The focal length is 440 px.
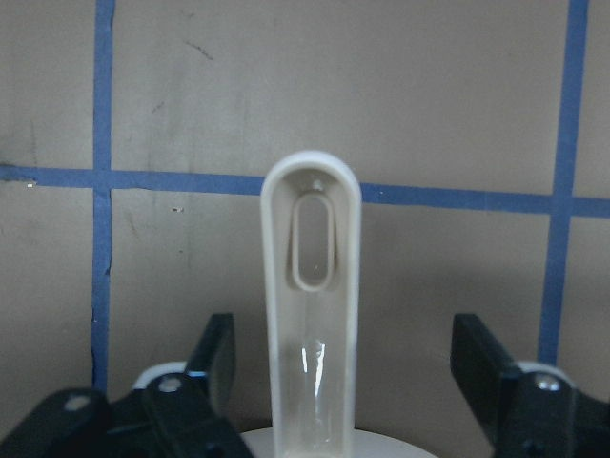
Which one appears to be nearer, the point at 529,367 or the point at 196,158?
the point at 529,367

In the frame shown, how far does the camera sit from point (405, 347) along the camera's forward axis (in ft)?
0.747

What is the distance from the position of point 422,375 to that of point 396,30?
6.99 inches

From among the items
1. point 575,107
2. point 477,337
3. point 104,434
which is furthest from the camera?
point 575,107

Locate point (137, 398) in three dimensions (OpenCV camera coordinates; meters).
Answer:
(-0.040, 0.040, 0.104)

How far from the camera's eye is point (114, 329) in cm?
23.9

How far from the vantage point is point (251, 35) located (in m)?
0.231

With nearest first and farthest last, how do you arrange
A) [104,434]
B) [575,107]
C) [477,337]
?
[104,434], [477,337], [575,107]

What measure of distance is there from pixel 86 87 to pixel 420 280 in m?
0.206

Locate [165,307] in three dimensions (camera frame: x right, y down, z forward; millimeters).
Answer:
(-77, 43, 237)

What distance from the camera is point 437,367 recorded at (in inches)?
8.92

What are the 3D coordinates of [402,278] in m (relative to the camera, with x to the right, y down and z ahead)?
(0.048, 0.026, 0.227)

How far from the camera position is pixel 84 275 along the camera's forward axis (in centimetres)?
24.0

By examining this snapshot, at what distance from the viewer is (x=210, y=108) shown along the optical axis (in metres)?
0.233

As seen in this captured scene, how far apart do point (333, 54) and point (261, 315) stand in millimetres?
141

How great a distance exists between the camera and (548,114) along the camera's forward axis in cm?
22.1

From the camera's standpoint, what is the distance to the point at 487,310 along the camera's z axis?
0.225m

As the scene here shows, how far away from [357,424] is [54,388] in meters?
0.167

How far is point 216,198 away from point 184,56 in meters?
0.077

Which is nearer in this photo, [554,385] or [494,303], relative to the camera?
[554,385]

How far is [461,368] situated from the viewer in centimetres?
13.5

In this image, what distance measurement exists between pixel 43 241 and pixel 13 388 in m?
0.084

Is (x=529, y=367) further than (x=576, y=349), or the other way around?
(x=576, y=349)
